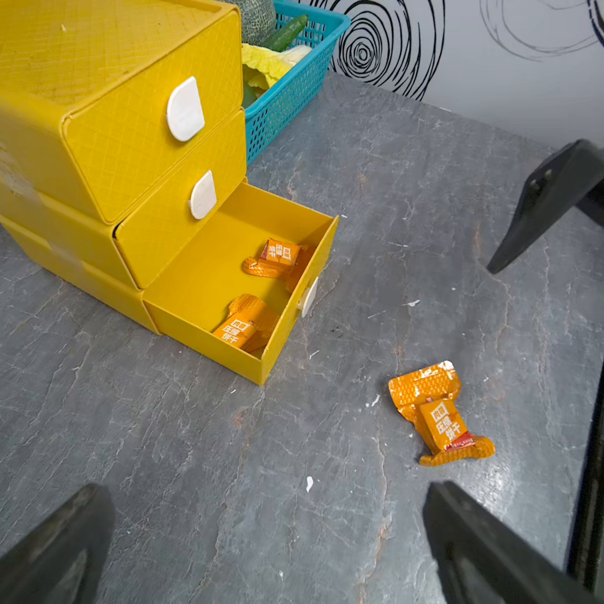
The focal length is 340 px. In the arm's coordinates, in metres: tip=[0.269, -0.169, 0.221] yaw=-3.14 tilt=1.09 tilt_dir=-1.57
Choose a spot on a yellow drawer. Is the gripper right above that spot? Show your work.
Yellow drawer: pixel (43, 84)
Spot straight below the gripper: (266, 538)
Error right in the picture ≈ -0.138 m
Error up in the picture ≈ 0.212 m
Picture right, in the arm's axes = (cos(yaw), sin(yaw)) = (cos(-3.14), sin(-3.14)) = (-1.000, -0.002)
Picture up, in the arm's axes = (-sin(yaw), cos(yaw)) = (0.002, -1.000)
Move = error right × picture right + error up × picture up = -0.138 × (-1.000, -0.002) + 0.212 × (0.002, -1.000) = (0.138, -0.212) m
Target = tip + move = (0.269, -0.169) + (0.138, -0.212) = (0.407, -0.381) m
Distance to move = √(0.138² + (-0.212)²) = 0.253 m
Lined up (within 0.02 m)? 0.253 ≥ 0.02, so no
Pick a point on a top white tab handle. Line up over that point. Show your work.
Top white tab handle: pixel (184, 109)
Spot straight below the gripper: (266, 538)
Error right in the picture ≈ -0.060 m
Error up in the picture ≈ 0.240 m
Picture right, in the arm's axes = (cos(yaw), sin(yaw)) = (cos(-3.14), sin(-3.14)) = (-1.000, -0.002)
Picture up, in the arm's axes = (-sin(yaw), cos(yaw)) = (0.002, -1.000)
Move = error right × picture right + error up × picture up = -0.060 × (-1.000, -0.002) + 0.240 × (0.002, -1.000) = (0.060, -0.240) m
Target = tip + move = (0.269, -0.169) + (0.060, -0.240) = (0.329, -0.409) m
Distance to move = √(0.060² + (-0.240)²) = 0.247 m
Lined up before the move (within 0.02 m)? 0.247 ≥ 0.02, so no
